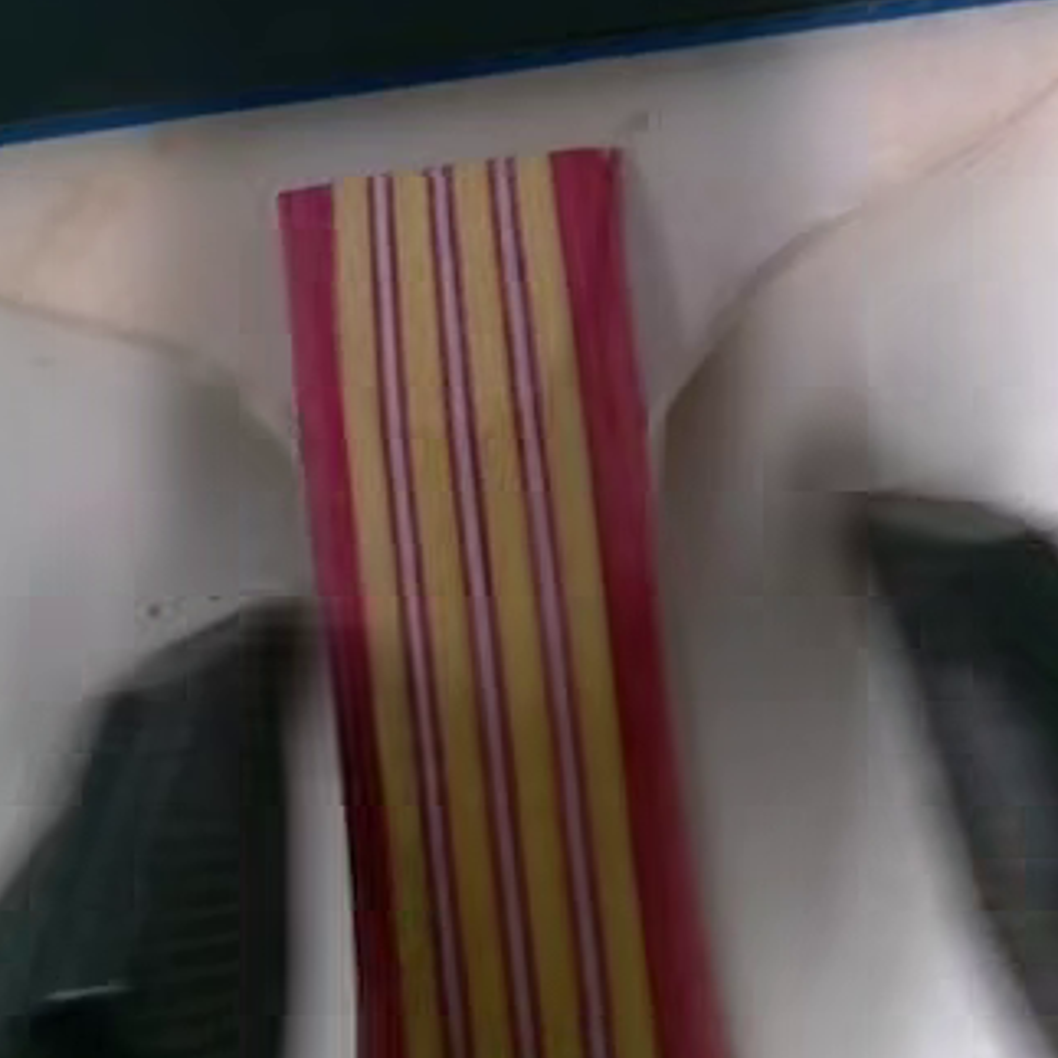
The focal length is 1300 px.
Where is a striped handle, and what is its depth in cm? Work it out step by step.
Position in the image: (460, 306)
Edge pixels: (335, 694), (661, 666)
Size in the image = √((661 − 335)² + (694 − 666)²) = 327 px
True size ≈ 2.3 cm
Distance from the camera = focal length × true size / size in the image = 1300 × 2.3 / 327 = 9.1 cm
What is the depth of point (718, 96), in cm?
10.1
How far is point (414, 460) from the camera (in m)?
0.09
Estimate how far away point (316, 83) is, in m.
0.10
